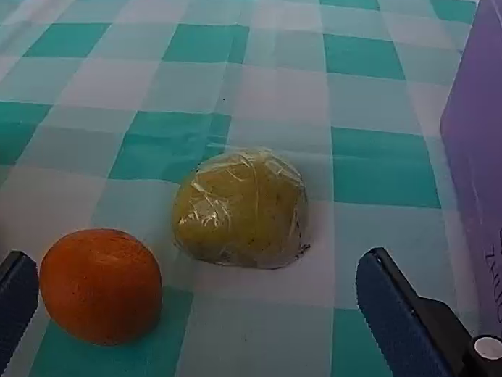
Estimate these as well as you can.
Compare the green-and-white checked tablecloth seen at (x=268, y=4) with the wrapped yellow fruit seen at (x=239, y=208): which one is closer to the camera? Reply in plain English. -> Comparing the green-and-white checked tablecloth seen at (x=268, y=4) with the wrapped yellow fruit seen at (x=239, y=208), the nearer to the camera is the wrapped yellow fruit.
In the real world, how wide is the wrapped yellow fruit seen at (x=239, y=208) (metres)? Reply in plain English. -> The real-world width of the wrapped yellow fruit seen at (x=239, y=208) is close to 0.057m.
